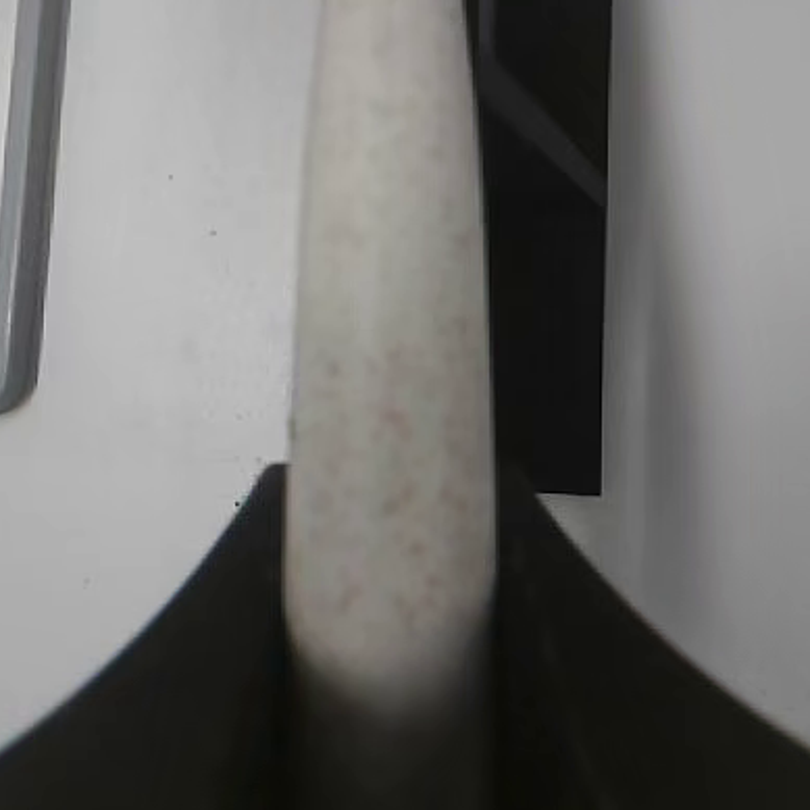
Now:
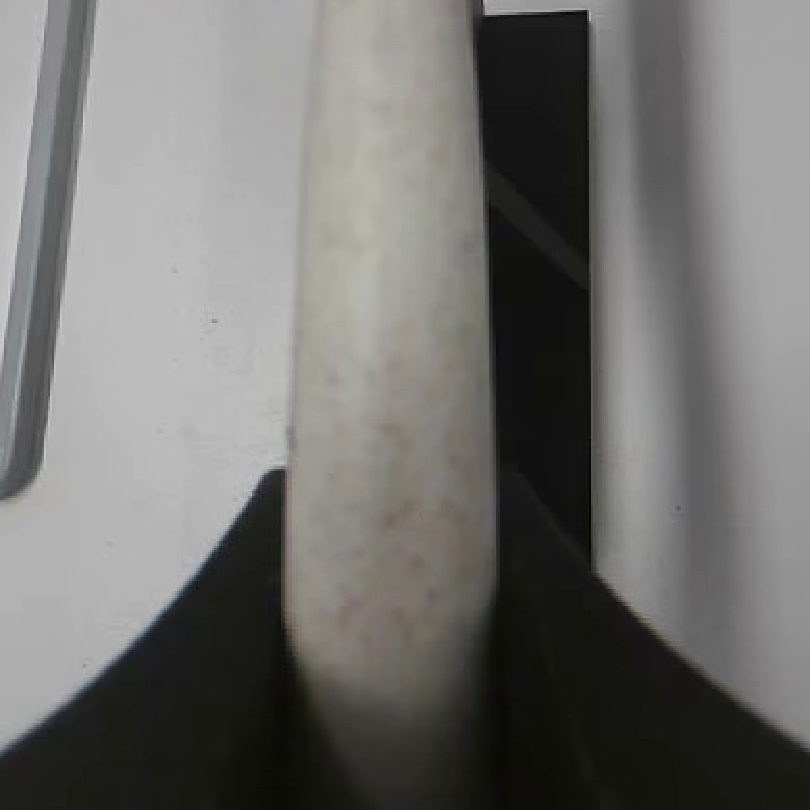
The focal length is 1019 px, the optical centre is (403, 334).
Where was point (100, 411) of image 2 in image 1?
[98, 325]
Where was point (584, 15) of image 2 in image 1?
out of view
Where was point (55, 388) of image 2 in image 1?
[49, 301]
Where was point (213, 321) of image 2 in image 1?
[213, 234]
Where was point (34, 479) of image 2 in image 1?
[31, 395]
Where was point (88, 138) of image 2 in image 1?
[76, 33]
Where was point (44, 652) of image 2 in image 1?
[47, 567]
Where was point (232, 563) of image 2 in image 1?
on the gripper
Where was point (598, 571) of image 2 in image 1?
[607, 495]
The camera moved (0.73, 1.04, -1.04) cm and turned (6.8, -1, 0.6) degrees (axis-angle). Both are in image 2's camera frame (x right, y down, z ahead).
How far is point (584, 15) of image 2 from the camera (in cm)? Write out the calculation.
Same point in image 1: out of view, so can't triangulate
Depth by eye ≈ 29.4 cm
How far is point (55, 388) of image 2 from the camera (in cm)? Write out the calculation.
Same point in image 1: (49, 301)
Lens distortion: small
Without the rotation = (49, 301) rotated by (-6.8, 1, -0.6) degrees = (68, 426)
Shift in y = 426 − 388 = 38 px
Pixels from centre = 426 − 334 = 92 px
Depth = (focal length × move down − pixels from centre × move ahead) ÷ shift = (1019 × 1.04 − 92 × (-1.04)) ÷ 38 = (1059.76 − (-95.68)) ÷ 38 = 1155.44 ÷ 38 = 30.4 cm
